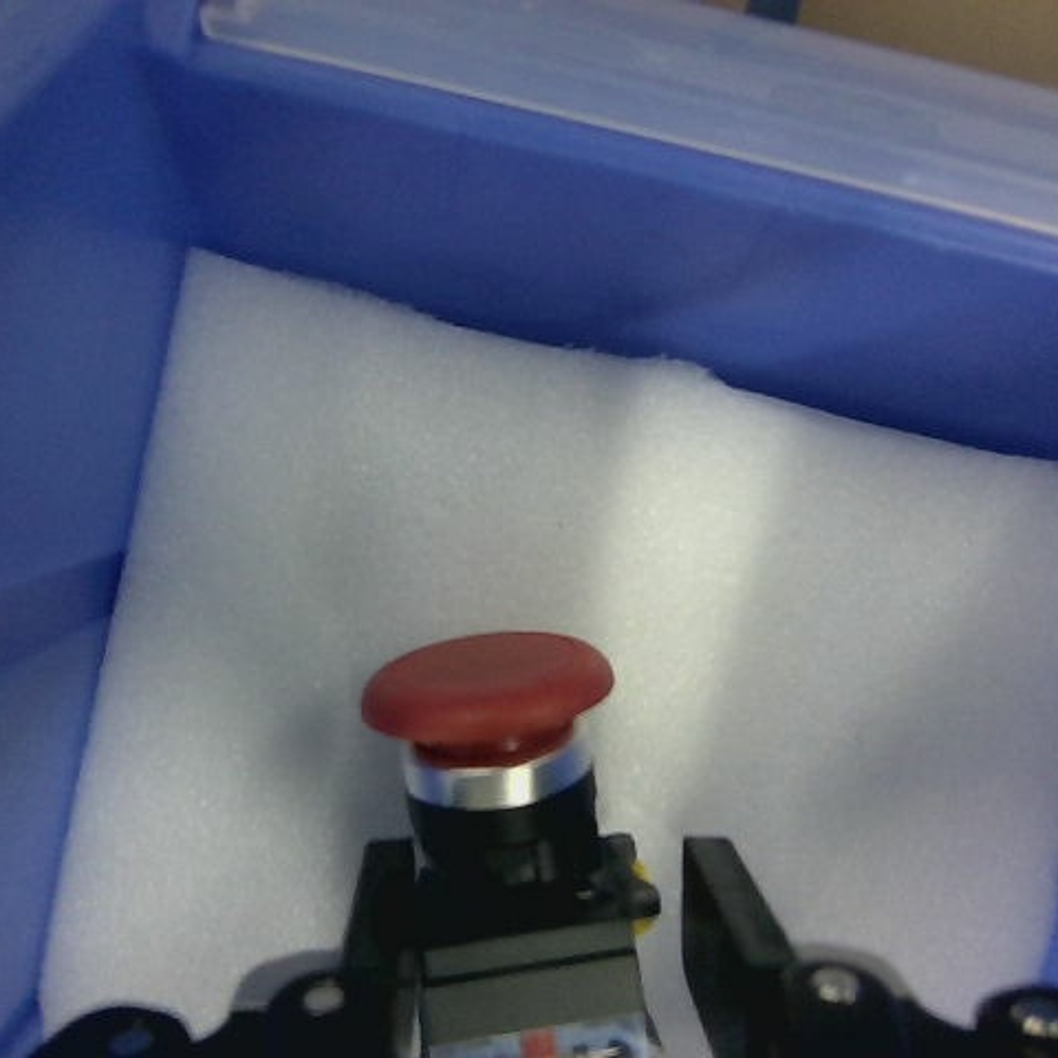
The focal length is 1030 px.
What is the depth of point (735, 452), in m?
0.174
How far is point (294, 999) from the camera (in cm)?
11.0
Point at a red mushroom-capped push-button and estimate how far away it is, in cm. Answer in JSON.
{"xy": [490, 682], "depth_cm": 14.8}
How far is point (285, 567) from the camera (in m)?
0.176
